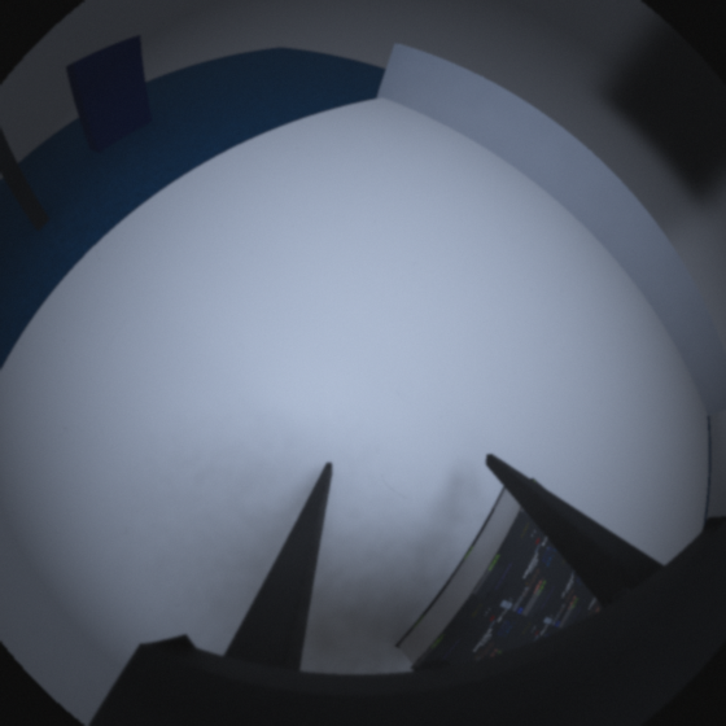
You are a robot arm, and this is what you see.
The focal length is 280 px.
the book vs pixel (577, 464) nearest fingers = book
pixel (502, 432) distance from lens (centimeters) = 17.6
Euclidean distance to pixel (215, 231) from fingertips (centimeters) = 20.8
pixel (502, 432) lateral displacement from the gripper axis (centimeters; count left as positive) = -7.1
